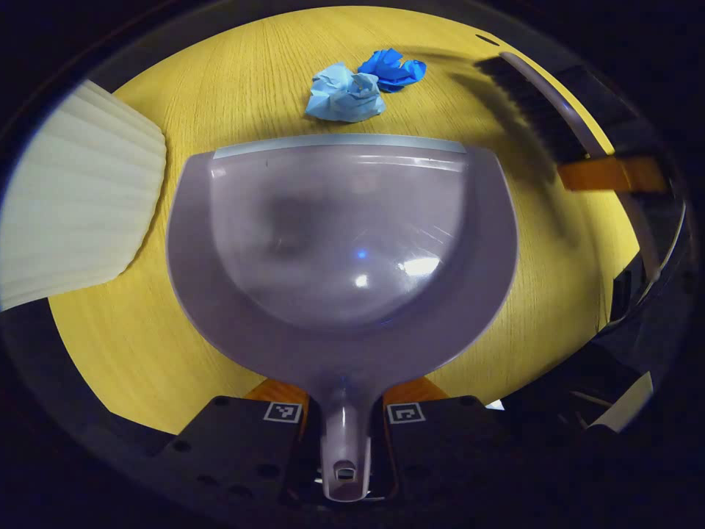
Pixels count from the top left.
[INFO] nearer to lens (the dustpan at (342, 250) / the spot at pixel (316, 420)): the spot at pixel (316, 420)
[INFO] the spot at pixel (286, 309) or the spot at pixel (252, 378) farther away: the spot at pixel (252, 378)
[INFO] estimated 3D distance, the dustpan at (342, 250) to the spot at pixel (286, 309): 0.056 m
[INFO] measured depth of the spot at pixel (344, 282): 0.147 m
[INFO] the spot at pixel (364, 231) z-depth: 0.147 m
